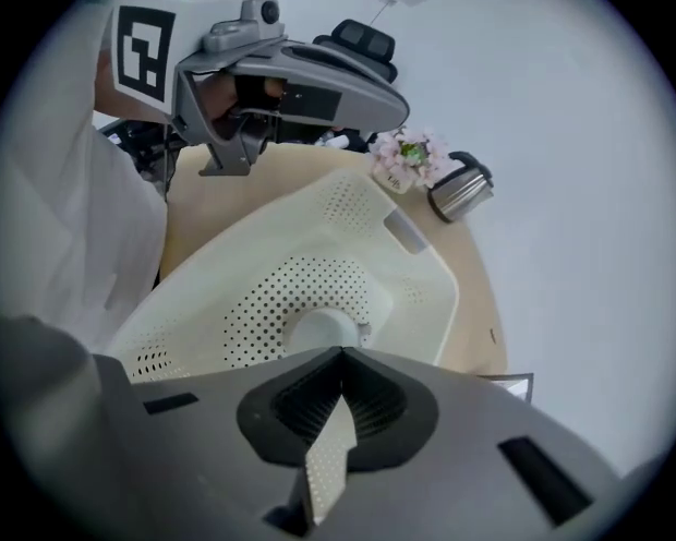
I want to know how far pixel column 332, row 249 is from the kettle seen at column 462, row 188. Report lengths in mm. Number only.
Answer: 477
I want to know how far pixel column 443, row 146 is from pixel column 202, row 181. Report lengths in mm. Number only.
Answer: 529
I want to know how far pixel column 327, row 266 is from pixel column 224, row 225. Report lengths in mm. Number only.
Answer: 196
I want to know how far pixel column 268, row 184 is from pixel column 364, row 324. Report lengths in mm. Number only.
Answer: 329
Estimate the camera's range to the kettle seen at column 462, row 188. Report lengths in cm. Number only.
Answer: 41.6
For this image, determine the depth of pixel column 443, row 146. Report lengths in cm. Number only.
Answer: 29.6
